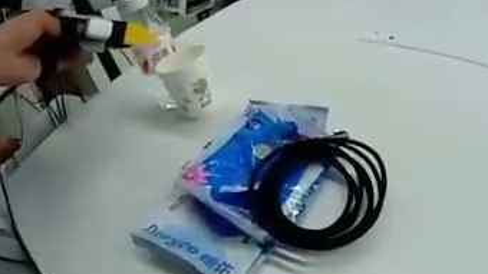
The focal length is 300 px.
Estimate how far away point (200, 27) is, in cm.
69.7
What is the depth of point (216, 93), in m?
0.433
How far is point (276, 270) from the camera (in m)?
0.228
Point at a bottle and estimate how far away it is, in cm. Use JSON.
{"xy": [134, 7], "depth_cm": 32.3}
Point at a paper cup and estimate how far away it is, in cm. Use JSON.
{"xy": [183, 69], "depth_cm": 33.4}
